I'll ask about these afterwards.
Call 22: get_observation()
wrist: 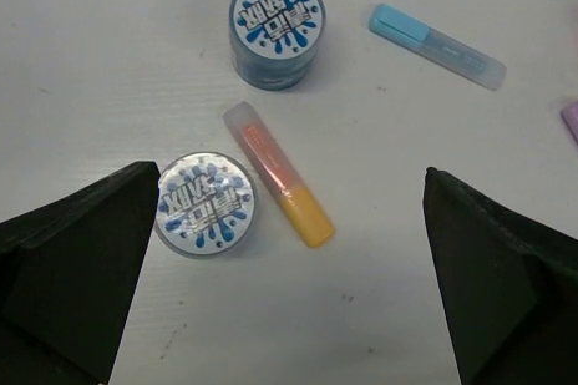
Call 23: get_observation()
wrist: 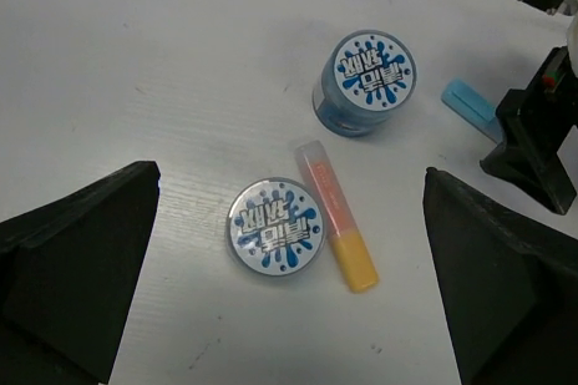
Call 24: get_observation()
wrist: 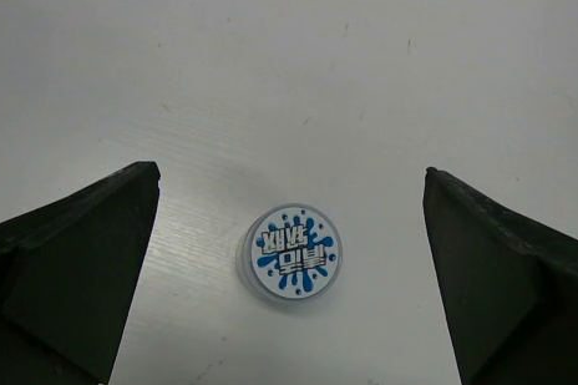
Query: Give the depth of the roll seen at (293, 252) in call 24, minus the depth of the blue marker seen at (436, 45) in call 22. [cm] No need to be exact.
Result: -7
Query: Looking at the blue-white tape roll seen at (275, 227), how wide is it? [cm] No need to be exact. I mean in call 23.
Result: 6
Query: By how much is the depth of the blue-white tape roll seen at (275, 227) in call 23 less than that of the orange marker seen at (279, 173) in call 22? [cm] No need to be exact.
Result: 5
